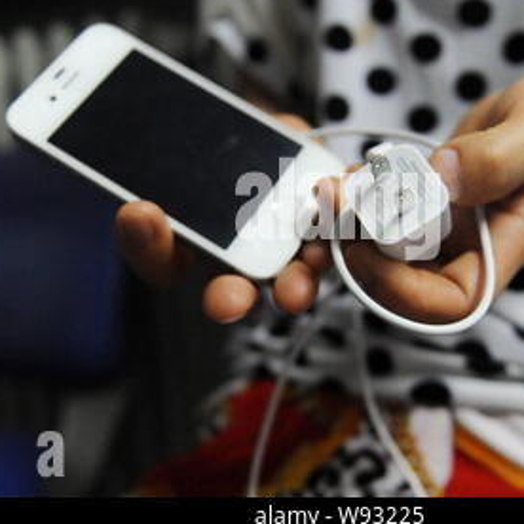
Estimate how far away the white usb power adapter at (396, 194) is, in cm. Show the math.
Opposite edges: (401, 142), (401, 261)
Real size ~ 5.0 cm
Size in the image = 261 - 142 = 119 px
Focal length ~ 810 px
Distance from the camera = focal length * real size / size in the image = 810 * 5.0 / 119 = 34.0 cm
